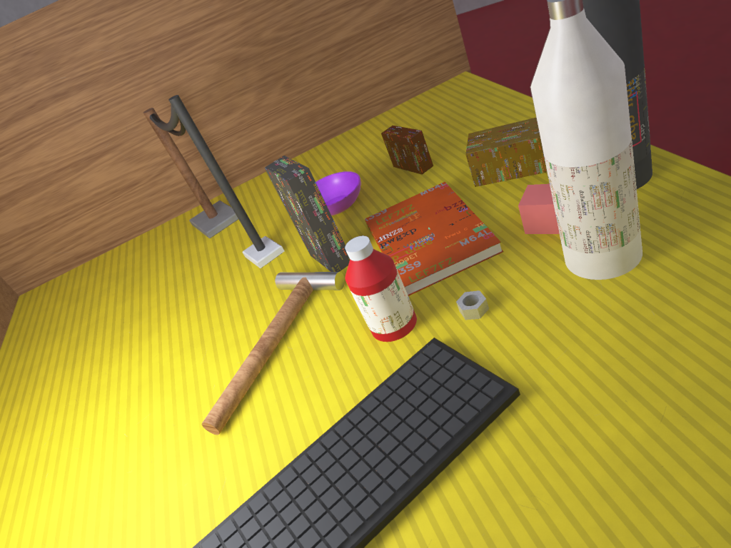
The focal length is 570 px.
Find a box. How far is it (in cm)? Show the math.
Pixel: (407, 149)
Endpoints: (399, 126), (414, 172)
Size in pixels = √((414 − 399)² + (172 − 126)²) = 48 px
Physical size ≈ 8.4 cm
Distance from the camera = focal length × physical size / size in pixels = 570 × 8.4 / 48 = 99.8 cm
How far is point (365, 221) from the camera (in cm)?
96.7
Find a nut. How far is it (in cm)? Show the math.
Pixel: (475, 309)
Endpoints: (459, 309), (486, 300)
Size in pixels = √((486 − 459)² + (309 − 300)²) = 28 px
Physical size ≈ 3.4 cm
Distance from the camera = focal length × physical size / size in pixels = 570 × 3.4 / 28 = 69.2 cm
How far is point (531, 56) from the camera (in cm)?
297.6
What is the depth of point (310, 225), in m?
0.823
